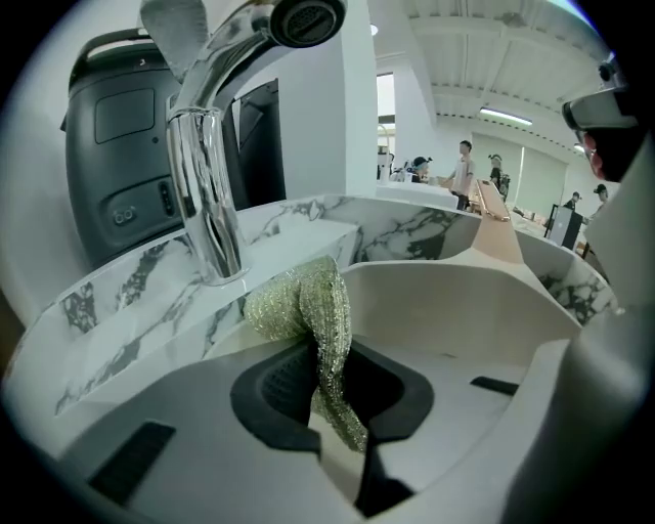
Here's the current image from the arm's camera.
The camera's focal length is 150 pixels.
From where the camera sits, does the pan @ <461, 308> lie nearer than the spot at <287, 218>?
yes
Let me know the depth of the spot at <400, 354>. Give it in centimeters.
6.9 centimeters
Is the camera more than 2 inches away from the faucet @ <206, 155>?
yes
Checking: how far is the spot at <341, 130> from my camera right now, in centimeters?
30.0 centimeters
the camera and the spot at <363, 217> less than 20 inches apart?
yes
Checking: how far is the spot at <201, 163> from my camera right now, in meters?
0.079 meters
